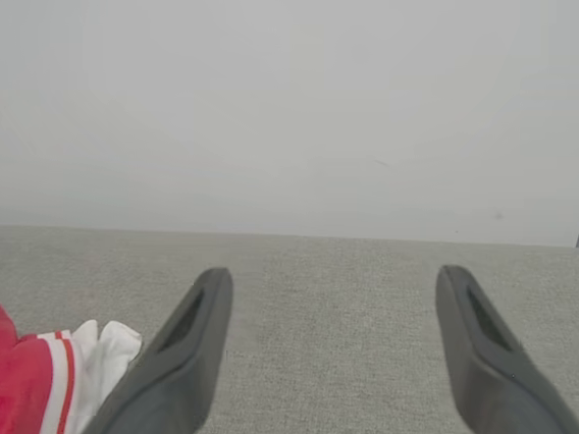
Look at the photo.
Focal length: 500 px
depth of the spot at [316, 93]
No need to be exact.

Around 57 centimeters

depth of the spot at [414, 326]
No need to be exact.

Around 35 centimeters

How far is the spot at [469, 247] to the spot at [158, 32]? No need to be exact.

Around 40 centimeters

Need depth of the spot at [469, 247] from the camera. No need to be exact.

Around 46 centimeters

